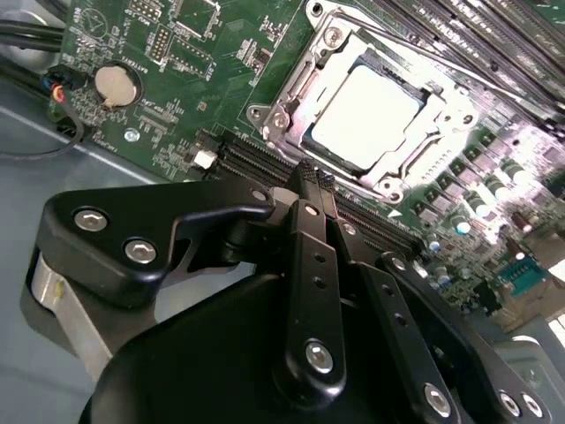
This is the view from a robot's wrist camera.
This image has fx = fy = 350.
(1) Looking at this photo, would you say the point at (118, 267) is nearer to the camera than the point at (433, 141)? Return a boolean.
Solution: true
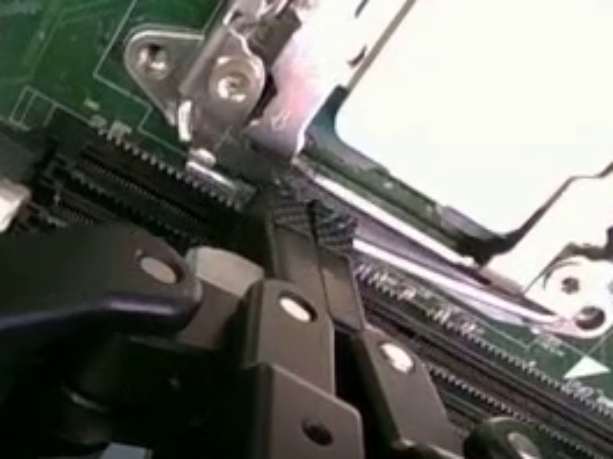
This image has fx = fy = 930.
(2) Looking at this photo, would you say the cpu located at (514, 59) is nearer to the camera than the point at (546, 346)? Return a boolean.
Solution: true
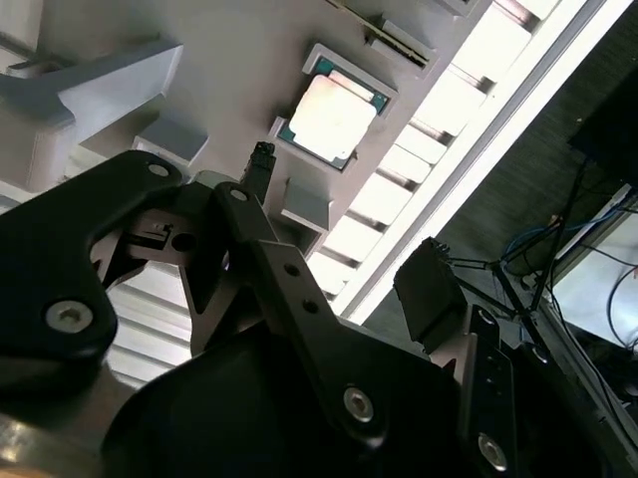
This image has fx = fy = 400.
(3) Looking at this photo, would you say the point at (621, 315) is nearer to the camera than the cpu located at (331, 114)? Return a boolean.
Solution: false
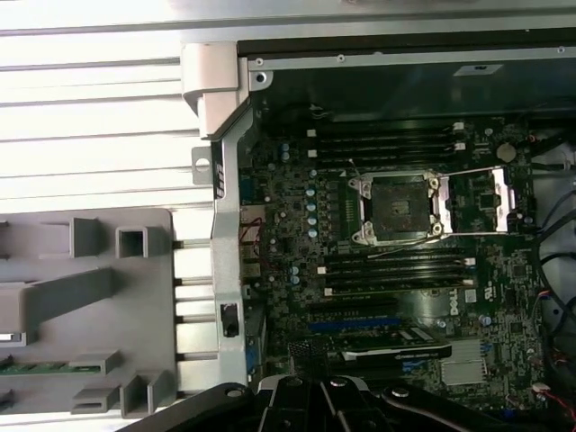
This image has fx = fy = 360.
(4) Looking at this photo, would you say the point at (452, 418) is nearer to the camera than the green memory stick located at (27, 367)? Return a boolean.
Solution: true
